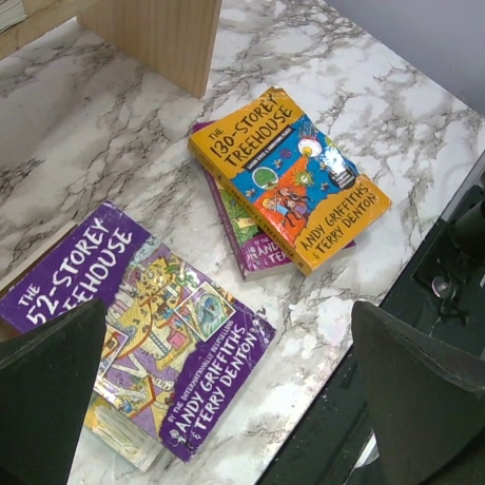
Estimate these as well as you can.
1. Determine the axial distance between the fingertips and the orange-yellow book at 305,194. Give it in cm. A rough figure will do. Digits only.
26
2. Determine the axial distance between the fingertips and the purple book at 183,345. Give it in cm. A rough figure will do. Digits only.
8
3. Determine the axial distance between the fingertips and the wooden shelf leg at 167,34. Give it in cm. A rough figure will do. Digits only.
43
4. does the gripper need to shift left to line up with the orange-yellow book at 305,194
no
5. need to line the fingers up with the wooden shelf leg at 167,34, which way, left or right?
left
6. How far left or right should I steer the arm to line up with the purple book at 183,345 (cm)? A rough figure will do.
left: 5
